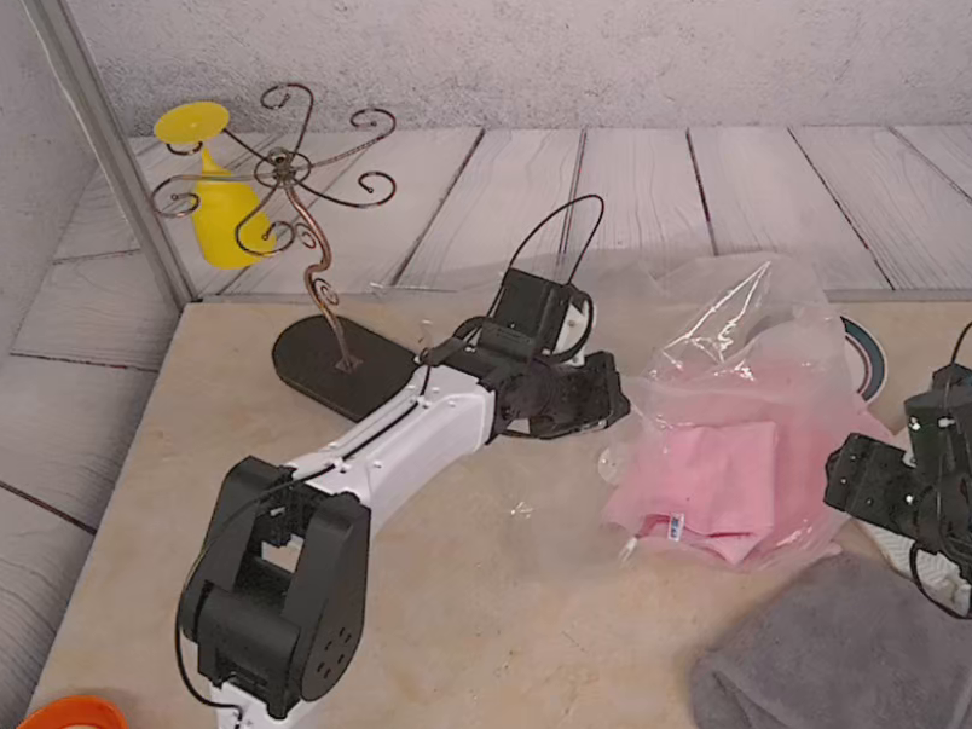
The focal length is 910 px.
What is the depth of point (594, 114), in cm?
106.8
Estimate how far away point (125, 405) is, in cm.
112.2
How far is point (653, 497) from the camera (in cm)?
100.8
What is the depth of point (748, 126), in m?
1.083
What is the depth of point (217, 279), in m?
1.261
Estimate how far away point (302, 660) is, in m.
0.524
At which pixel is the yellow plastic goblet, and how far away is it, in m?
(227, 212), 0.981 m
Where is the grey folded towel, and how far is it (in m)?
(851, 701), 0.834 m
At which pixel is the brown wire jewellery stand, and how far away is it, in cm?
(285, 167), 92.0 cm
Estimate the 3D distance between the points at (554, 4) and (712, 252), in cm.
40.1
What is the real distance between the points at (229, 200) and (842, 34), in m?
0.687
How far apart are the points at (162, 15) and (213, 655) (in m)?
0.720
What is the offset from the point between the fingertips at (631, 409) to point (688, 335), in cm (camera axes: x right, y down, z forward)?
6.4, -7.7, 3.9
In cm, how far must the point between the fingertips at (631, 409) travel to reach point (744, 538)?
17.1
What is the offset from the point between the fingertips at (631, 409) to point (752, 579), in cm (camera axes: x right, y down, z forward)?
12.9, 18.0, 1.9
